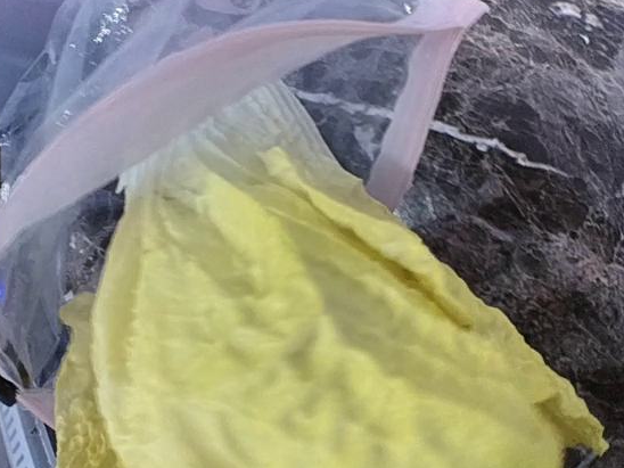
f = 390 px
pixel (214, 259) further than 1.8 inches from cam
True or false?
True.

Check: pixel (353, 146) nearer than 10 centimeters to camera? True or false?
False.

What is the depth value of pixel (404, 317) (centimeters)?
9.1 centimeters.

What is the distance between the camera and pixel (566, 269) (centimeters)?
11.7 centimeters.

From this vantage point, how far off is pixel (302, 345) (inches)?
3.3 inches.

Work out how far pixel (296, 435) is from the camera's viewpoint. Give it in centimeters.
7.0 centimeters.

